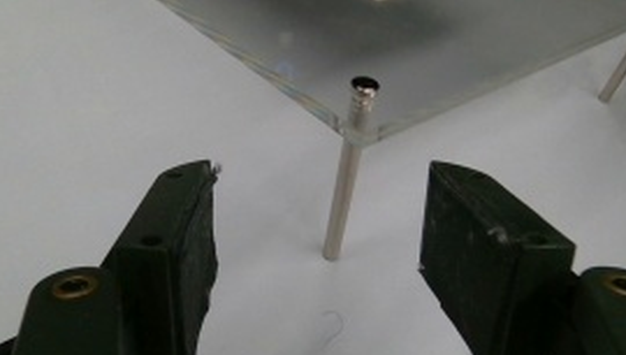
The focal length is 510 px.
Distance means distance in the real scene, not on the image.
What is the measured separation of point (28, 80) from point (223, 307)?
130 millimetres

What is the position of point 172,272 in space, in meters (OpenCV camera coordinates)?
(-0.020, 0.014, 0.072)

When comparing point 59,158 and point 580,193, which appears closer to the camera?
point 59,158

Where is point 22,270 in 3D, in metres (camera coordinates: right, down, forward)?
(-0.090, 0.029, 0.149)

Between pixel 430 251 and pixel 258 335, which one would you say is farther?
pixel 258 335

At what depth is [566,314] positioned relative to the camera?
7.5 cm

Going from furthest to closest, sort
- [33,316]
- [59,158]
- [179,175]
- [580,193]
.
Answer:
[580,193], [59,158], [179,175], [33,316]

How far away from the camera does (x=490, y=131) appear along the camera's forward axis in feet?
0.826

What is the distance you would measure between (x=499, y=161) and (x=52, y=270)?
0.192 meters

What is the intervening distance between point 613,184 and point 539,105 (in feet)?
0.187

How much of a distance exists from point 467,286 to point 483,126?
180mm

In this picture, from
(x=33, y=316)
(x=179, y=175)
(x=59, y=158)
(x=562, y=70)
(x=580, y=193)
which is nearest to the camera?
(x=33, y=316)

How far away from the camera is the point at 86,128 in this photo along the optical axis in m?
0.193

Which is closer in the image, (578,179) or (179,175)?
(179,175)

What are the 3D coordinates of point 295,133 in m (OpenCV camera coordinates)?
(-0.008, -0.019, 0.218)

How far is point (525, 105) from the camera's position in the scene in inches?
10.81

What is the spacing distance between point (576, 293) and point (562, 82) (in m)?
0.259

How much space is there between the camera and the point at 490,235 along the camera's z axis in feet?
0.264

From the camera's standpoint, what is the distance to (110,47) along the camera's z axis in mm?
229

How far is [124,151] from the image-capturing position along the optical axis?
0.190m

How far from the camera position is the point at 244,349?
14.9 cm

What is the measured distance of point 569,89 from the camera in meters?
0.296

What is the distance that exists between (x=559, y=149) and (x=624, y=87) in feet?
0.315
